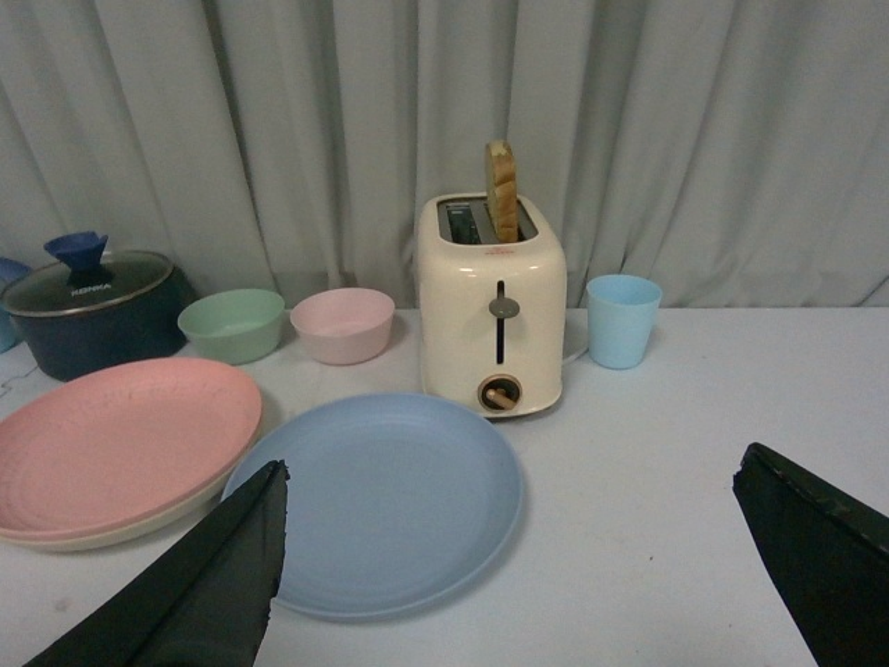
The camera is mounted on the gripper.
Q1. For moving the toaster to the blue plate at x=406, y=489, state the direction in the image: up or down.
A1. Down

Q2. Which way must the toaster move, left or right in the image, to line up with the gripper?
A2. Left

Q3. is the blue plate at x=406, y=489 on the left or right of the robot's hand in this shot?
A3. Left

